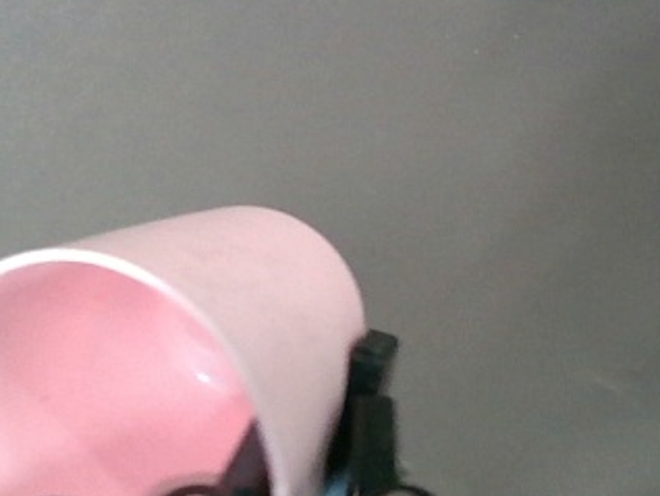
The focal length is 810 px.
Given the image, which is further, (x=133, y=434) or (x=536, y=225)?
(x=536, y=225)

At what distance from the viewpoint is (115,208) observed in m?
0.579

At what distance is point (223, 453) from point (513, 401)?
47.9cm

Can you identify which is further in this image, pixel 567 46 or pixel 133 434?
pixel 567 46

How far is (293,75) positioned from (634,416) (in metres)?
0.392

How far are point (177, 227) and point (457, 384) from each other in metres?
0.523

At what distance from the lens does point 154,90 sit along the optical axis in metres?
0.533

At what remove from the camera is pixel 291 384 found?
0.143m

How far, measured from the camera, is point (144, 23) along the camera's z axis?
1.672 feet

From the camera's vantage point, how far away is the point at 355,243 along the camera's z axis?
1.929 feet

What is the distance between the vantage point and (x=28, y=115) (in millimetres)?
545

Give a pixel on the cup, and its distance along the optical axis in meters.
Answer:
(111, 355), 0.197 meters

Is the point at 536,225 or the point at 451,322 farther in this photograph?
the point at 451,322

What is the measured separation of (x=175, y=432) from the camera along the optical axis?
0.208m

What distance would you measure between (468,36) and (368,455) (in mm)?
414

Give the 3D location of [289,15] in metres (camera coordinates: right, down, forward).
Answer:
(-0.026, -0.149, 0.505)

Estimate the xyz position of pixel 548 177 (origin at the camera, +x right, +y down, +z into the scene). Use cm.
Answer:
(15.4, -5.0, 55.7)

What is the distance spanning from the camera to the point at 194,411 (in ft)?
0.699
